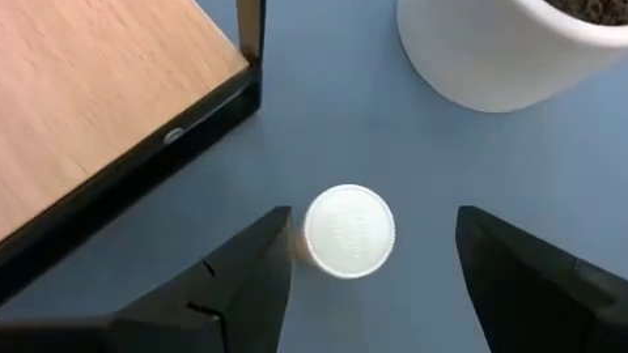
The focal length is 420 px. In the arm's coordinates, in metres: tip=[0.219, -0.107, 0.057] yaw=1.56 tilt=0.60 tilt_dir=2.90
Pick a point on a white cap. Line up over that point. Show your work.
White cap: at (346, 238)
Spot straight below the gripper: (368, 236)
Gap right in the image: about -0.007 m
Gap up in the image: about -0.001 m
Image right, in the arm's axes = (cos(yaw), sin(yaw)) = (cos(1.56), sin(1.56)) = (0.011, 1.000)
Image up, in the arm's axes = (-sin(yaw), cos(yaw)) = (-1.000, 0.011)
Move = gap right * image right + gap up * image up = -0.007 * (0.011, 1.000) + (-0.001) * (-1.000, 0.011) = (0.001, -0.007) m
Goal = tip + move = (0.219, -0.107) + (0.001, -0.007) = (0.220, -0.114) m
Length of the move = sqrt(0.001^2 + (-0.007)^2) = 0.007 m
Already lined up (within 0.02 m)? 0.007 < 0.02, so yes
